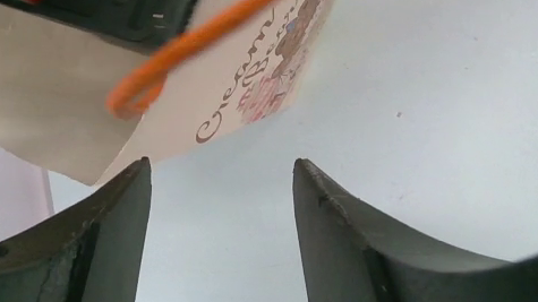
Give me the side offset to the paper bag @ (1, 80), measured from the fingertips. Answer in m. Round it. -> 0.13 to the left
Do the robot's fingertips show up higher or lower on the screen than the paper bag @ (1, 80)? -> lower
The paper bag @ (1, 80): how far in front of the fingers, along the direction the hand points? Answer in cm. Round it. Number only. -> 10
